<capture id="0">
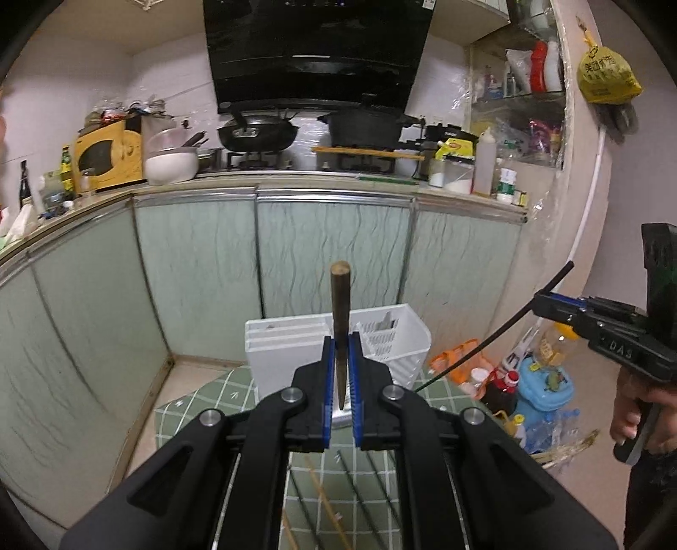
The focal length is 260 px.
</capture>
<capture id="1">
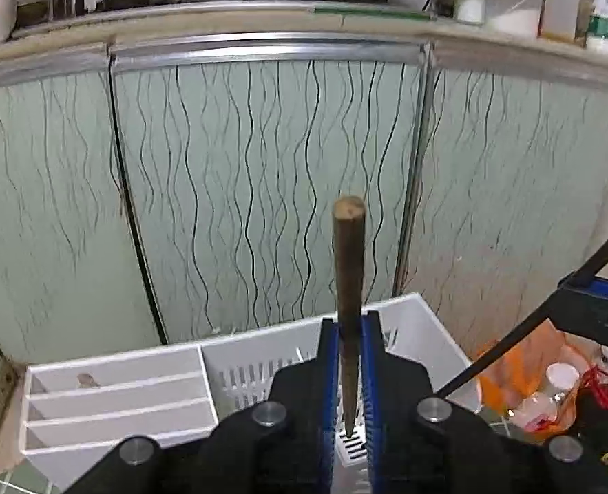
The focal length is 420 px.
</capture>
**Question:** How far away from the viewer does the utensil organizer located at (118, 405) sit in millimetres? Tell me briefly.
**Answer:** About 184 mm from the camera.

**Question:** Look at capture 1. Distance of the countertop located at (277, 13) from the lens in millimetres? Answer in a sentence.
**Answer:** The depth is 500 mm.

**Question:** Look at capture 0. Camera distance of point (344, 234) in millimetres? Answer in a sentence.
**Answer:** Its depth is about 729 mm.

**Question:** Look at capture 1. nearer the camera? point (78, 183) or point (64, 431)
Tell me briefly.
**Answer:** Point (64, 431), it seems.

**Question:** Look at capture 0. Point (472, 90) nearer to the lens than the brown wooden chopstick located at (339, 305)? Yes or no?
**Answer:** no

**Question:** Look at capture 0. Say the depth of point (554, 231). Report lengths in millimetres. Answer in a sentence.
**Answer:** It's about 574 mm away.

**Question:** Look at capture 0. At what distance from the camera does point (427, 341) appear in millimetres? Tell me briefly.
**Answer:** Somewhere near 334 mm.

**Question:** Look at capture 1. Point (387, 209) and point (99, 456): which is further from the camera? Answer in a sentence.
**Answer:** My answer is point (387, 209).

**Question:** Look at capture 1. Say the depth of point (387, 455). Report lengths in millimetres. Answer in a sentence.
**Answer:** That's 70 mm.

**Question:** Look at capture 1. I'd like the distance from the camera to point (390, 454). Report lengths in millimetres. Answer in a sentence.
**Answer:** It's about 70 mm away.

